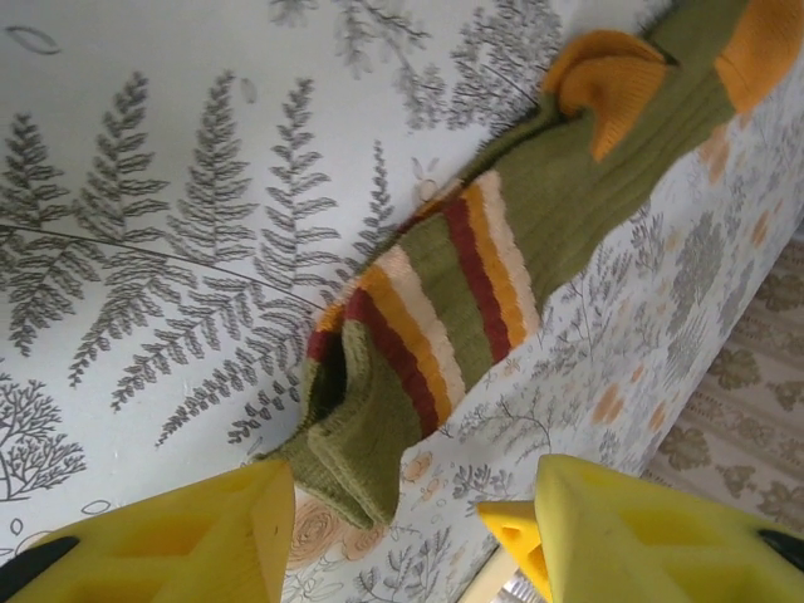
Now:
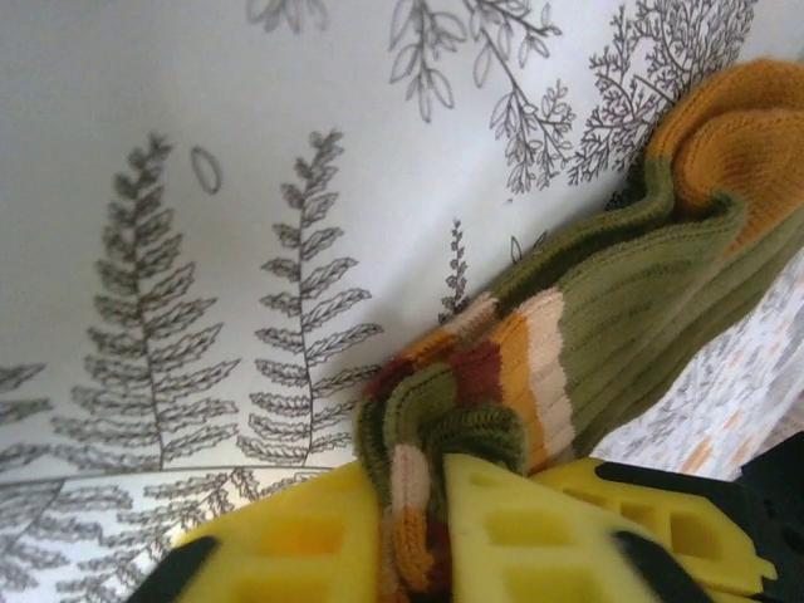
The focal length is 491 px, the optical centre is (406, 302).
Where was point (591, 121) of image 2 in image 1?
[456, 89]
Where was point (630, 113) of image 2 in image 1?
[483, 88]
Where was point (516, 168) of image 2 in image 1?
[411, 113]
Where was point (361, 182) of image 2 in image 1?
[322, 108]
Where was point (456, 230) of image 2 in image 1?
[378, 147]
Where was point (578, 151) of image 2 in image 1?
[451, 108]
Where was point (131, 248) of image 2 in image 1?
[213, 125]
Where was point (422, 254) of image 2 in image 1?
[358, 158]
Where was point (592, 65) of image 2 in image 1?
[452, 56]
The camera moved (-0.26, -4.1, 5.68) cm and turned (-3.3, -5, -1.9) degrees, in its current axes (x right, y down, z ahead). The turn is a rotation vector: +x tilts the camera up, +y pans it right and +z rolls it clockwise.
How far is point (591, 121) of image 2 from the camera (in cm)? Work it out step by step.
Match in image 1: (456, 89)
Lens distortion: small
Without the rotation = (456, 89) rotated by (3.3, 5, 1.9) degrees = (510, 54)
Parallax in x = 510 − 591 = -81 px
Pixels from centre = 510 − 406 = 104 px
Depth = (focal length × move right − pixels from centre × move ahead) / parallax = (491 × (-0.26) − 104 × 5.68) / (-81) = (-127.66 − 590.72) / (-81) = -718.38 / (-81) = 8.9 cm
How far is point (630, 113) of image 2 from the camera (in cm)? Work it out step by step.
Match in image 1: (483, 88)
Lens distortion: small
Without the rotation = (483, 88) rotated by (3.3, 5, 1.9) degrees = (538, 53)
Parallax in x = 538 − 630 = -92 px
Pixels from centre = 538 − 406 = 132 px
Depth = (focal length × move right − pixels from centre × move ahead) / parallax = (491 × (-0.26) − 132 × 5.68) / (-92) = (-127.66 − 749.76) / (-92) = -877.42 / (-92) = 9.5 cm
